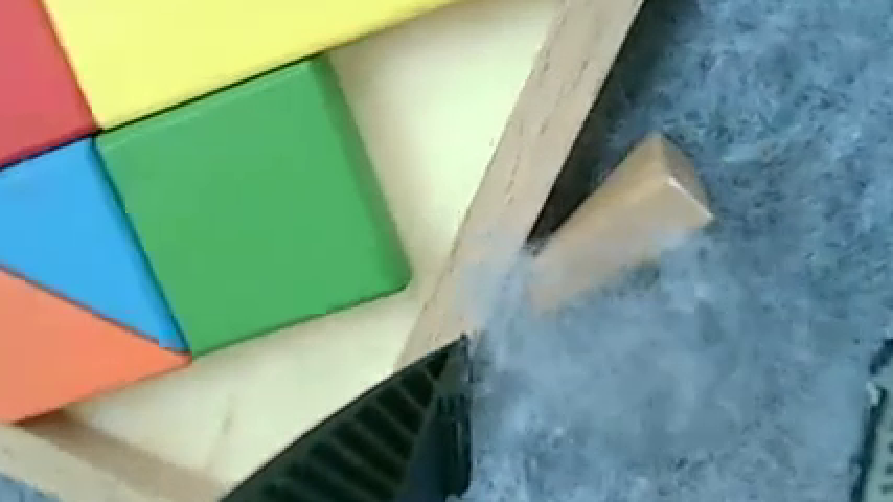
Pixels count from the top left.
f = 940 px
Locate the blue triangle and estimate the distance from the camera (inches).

(x=42, y=235), 5.5 in

